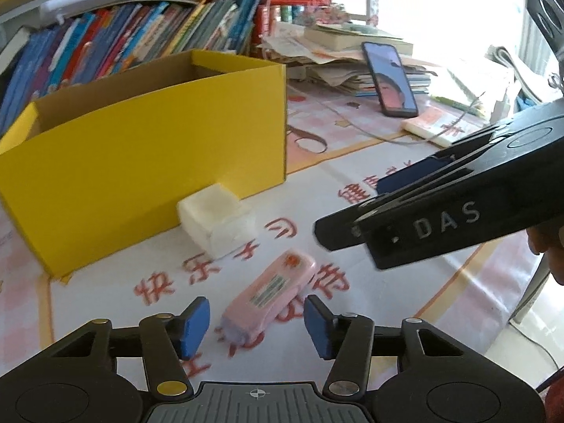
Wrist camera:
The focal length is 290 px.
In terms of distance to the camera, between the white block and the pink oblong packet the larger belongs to the white block.
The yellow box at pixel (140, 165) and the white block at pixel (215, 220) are 0.068 m apart.
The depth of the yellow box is 0.194 m.
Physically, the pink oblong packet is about 0.075 m in length.
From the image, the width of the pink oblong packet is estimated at 0.025 m.
